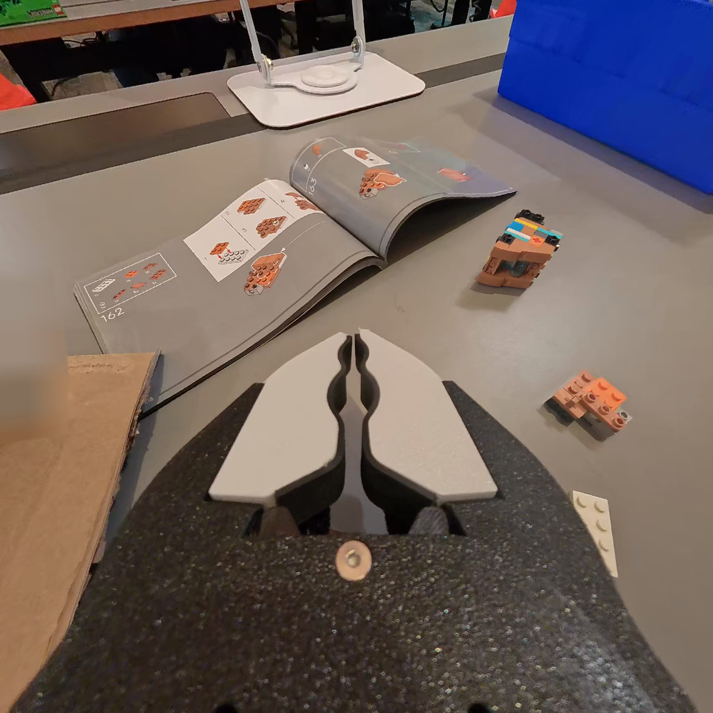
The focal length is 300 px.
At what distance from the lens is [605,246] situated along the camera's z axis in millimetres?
242

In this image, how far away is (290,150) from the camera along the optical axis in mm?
315

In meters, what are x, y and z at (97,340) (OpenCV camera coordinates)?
(-0.168, -0.010, 0.194)

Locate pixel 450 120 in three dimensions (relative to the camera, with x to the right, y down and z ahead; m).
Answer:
(0.110, -0.275, 0.350)

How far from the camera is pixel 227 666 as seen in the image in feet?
0.130

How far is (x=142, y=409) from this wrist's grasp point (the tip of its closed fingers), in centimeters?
12.7

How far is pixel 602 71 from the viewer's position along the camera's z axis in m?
0.289

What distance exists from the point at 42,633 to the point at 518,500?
0.582ft

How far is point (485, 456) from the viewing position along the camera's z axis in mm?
72

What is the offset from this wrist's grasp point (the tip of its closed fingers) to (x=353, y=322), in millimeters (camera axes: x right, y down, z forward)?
(-1, -13, 59)

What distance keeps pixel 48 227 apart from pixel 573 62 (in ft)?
1.701

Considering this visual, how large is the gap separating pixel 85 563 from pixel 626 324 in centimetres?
32.1

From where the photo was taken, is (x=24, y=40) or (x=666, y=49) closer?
(x=666, y=49)

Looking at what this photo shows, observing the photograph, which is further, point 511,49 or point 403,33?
point 403,33

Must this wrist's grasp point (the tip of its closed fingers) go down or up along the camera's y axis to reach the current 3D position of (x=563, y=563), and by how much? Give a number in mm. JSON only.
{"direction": "down", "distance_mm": 46}

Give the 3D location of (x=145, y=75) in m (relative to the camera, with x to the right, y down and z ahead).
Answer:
(-1.057, -1.406, 1.496)

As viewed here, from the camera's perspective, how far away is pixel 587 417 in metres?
0.165

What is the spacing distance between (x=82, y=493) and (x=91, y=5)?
1.747m

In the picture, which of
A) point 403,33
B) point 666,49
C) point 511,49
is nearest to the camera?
point 666,49

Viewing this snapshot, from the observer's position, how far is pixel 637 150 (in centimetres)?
29.9

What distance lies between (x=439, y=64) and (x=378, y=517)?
1.942ft

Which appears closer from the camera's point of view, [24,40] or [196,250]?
[196,250]

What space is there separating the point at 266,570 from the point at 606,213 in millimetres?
356

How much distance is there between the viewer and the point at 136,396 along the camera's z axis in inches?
6.39

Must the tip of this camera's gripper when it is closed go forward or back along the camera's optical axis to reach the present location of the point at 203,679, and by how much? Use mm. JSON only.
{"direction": "back", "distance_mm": 106}

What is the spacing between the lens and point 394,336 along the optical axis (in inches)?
7.80

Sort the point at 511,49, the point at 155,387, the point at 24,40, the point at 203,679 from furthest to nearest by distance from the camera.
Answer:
the point at 24,40, the point at 511,49, the point at 155,387, the point at 203,679
